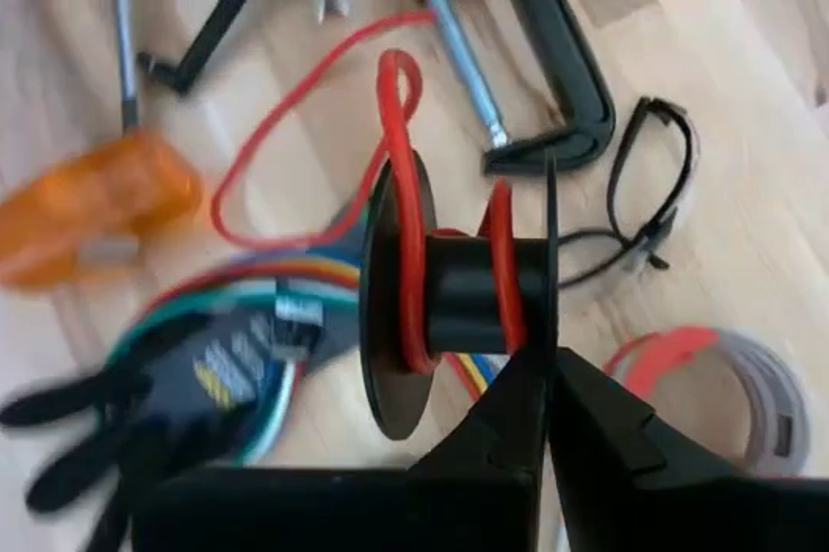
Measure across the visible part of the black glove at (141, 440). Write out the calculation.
Physical span ≈ 13.0 cm
Edges: (27, 500), (267, 374)
Span in pixels = √((267 - 27)² + (500 - 374)²) = 271 px
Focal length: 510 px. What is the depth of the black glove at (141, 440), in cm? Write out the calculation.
Distance from the camera = focal length × physical span / span in pixels = 510 × 13.0 / 271 = 24.5 cm
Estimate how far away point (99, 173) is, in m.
0.245
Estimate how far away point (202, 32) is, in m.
0.288
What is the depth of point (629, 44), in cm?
30.2
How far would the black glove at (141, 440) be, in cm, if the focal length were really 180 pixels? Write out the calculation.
Distance from the camera = focal length × physical span / span in pixels = 180 × 13.0 / 271 = 8.6 cm
